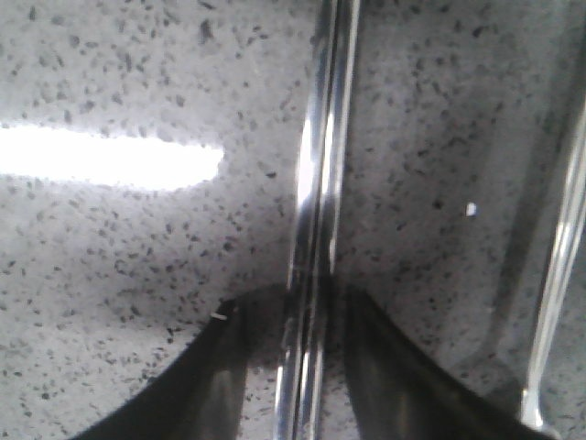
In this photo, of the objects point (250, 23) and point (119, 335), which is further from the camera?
point (119, 335)

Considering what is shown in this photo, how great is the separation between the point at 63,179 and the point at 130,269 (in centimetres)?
2.8

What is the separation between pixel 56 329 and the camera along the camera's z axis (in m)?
0.122

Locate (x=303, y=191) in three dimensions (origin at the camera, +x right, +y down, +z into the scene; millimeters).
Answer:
(3, -5, 114)

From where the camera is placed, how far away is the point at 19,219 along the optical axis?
0.113m

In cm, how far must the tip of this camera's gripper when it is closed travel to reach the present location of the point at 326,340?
1.4

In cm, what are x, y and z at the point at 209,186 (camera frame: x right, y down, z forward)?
(-2.0, -0.6, 11.2)

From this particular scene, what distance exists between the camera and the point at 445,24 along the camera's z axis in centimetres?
10.4

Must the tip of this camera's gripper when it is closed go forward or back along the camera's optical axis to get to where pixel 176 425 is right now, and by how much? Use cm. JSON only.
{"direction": "back", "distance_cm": 5.2}

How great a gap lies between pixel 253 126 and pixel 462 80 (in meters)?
0.051

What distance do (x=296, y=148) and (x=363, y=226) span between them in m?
0.027

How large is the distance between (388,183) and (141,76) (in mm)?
65

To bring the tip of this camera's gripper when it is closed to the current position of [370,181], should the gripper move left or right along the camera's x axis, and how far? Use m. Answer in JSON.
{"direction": "right", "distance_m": 0.017}

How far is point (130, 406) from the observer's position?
7.0cm

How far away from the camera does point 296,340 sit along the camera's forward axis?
126 mm

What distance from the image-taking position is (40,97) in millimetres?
104

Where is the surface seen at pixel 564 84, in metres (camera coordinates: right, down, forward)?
(0.066, -0.030, 0.109)

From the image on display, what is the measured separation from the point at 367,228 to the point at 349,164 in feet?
0.059

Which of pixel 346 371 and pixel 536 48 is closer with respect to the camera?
pixel 536 48

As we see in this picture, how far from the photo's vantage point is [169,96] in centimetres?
10.5

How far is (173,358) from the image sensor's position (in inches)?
4.98

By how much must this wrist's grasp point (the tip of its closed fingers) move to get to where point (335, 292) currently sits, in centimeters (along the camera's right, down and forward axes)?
(0.9, -0.9, 0.6)

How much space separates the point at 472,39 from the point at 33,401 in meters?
0.150

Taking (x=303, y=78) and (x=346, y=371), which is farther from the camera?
(x=346, y=371)

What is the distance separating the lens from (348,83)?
10.6cm
